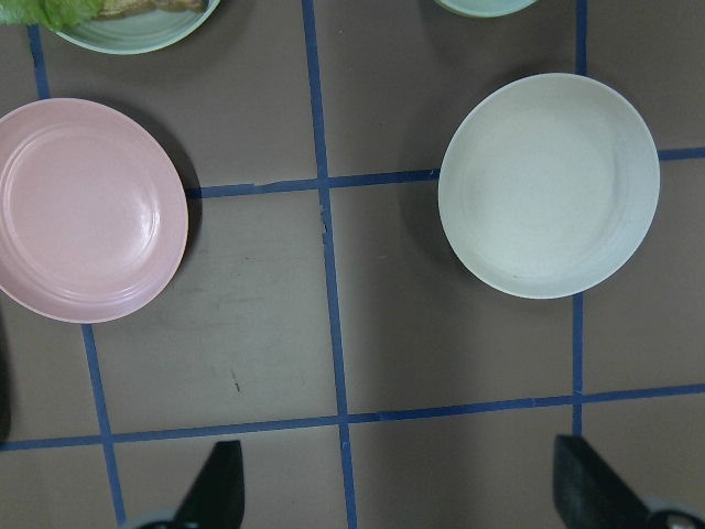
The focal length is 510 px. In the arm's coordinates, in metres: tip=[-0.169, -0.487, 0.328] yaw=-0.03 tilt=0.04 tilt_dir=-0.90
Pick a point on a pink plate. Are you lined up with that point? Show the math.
Pink plate: pixel (94, 223)
Spot straight below the gripper: (360, 275)
Offset right in the picture ~ -0.249 m
Offset up in the picture ~ 0.058 m
Picture right, in the arm's axes = (cos(yaw), sin(yaw)) = (cos(-0.03), sin(-0.03)) = (1.000, -0.030)
Picture up, in the arm's axes = (-sin(yaw), cos(yaw)) = (0.030, 1.000)
Move = offset right * picture right + offset up * picture up = -0.249 * (1.000, -0.030) + 0.058 * (0.030, 1.000) = (-0.247, 0.065) m
New position = tip + move = (-0.169, -0.487) + (-0.247, 0.065) = (-0.416, -0.422) m
Length of the move = sqrt((-0.247)**2 + 0.065**2) = 0.255 m
Lined up (within 0.02 m)? 0.255 >= 0.02, so no
